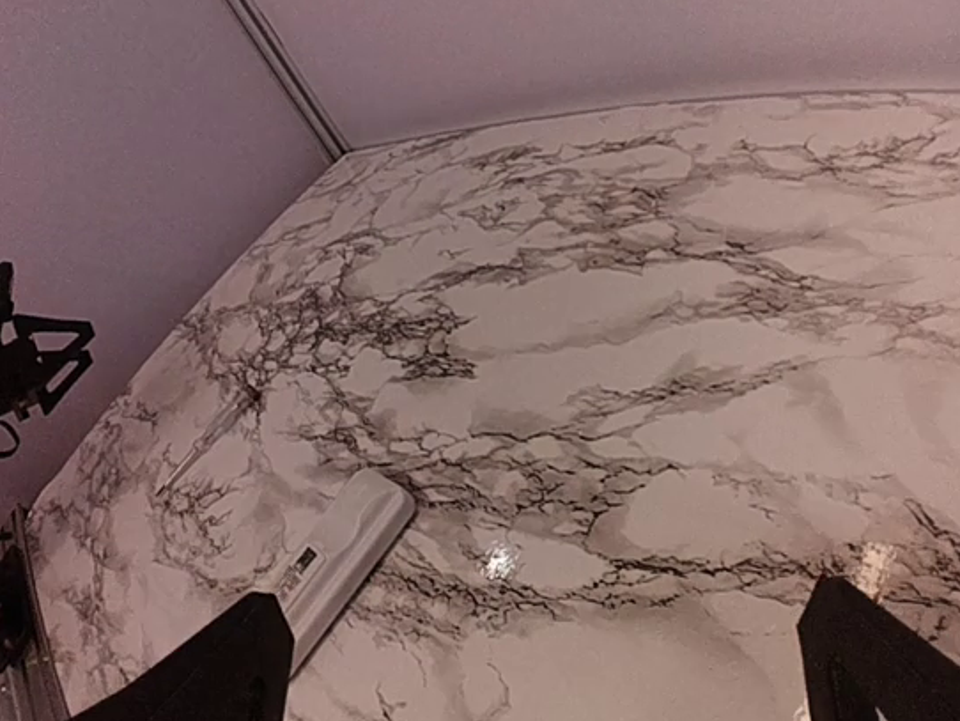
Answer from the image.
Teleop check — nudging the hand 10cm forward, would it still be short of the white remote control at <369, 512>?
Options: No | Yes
Yes
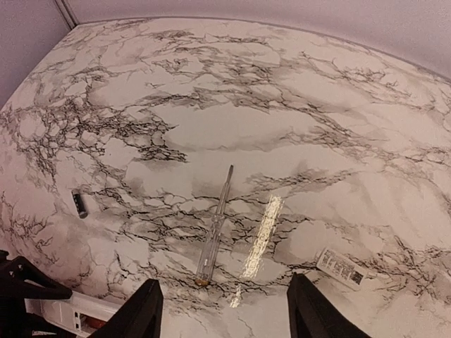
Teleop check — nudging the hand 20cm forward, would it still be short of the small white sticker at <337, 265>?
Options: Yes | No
No
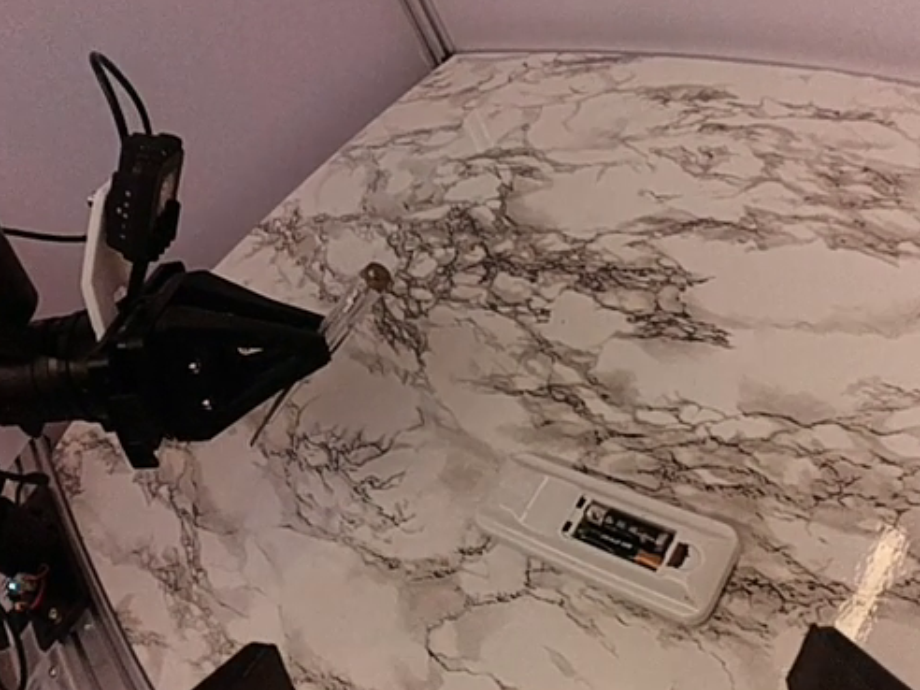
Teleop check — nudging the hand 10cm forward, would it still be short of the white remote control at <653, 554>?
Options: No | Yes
Yes
